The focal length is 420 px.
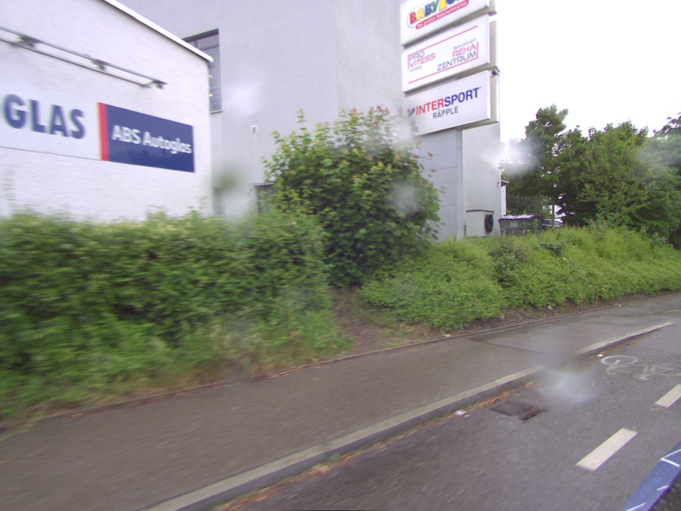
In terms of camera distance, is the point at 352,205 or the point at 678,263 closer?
the point at 352,205

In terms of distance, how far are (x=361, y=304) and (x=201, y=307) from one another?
3.40 meters

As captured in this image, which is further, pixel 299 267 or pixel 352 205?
pixel 352 205

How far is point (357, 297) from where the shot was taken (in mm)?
7743

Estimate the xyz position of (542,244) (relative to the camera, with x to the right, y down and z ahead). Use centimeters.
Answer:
(599, -32, 1261)

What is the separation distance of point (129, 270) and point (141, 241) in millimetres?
339

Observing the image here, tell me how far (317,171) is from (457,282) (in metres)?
3.37

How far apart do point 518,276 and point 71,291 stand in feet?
29.4

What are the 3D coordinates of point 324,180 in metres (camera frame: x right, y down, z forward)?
(-0.30, -1.39, 8.12)

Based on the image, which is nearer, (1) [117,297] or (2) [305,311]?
(1) [117,297]

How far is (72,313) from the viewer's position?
3992 millimetres

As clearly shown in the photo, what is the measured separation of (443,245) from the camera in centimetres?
908

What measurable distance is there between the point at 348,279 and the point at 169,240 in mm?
4026

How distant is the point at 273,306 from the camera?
5.70 meters

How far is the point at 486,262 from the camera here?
360 inches

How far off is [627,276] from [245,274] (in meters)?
12.9

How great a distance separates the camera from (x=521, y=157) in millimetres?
23408

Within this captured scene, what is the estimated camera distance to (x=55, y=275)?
3884 mm

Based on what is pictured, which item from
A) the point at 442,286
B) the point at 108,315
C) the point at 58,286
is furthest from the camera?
the point at 442,286

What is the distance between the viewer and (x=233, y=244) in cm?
528

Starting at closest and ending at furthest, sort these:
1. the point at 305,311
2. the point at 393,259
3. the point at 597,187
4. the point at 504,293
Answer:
the point at 305,311, the point at 393,259, the point at 504,293, the point at 597,187

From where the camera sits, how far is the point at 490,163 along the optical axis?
28108 millimetres

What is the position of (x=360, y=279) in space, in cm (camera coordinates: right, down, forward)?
(38, 43, 807)
